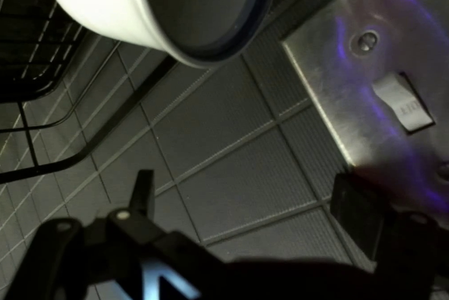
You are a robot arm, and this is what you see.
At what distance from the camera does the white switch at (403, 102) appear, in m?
0.130 meters.
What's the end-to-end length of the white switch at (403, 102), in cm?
2.5 centimeters.
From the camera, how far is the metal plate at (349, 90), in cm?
14.7 centimeters.
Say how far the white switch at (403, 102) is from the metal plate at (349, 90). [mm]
23 millimeters.
